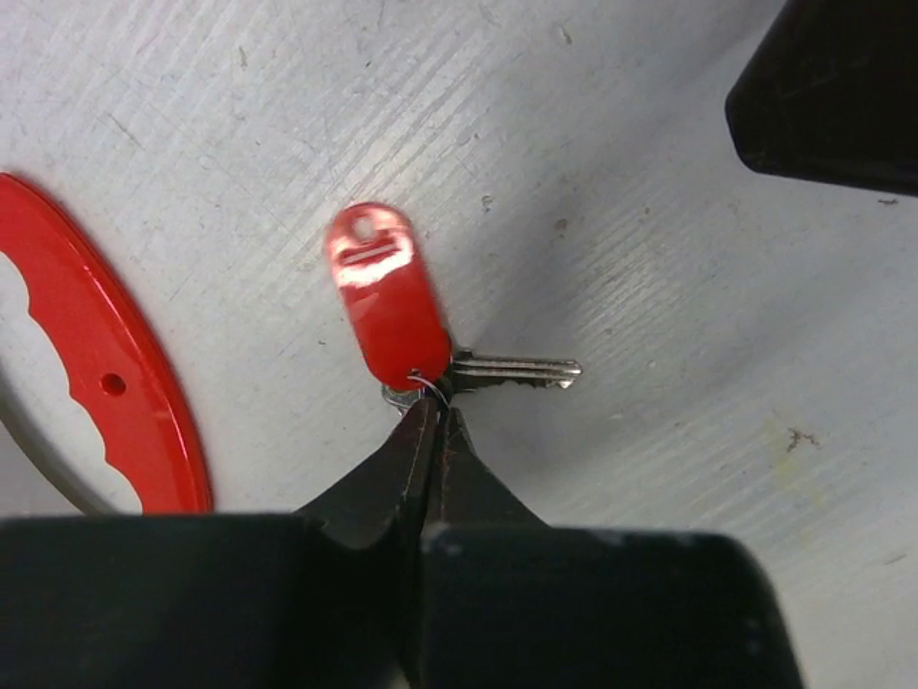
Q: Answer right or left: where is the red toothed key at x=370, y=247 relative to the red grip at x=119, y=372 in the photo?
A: right
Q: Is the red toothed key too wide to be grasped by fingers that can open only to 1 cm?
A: yes
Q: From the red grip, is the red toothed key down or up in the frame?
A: up
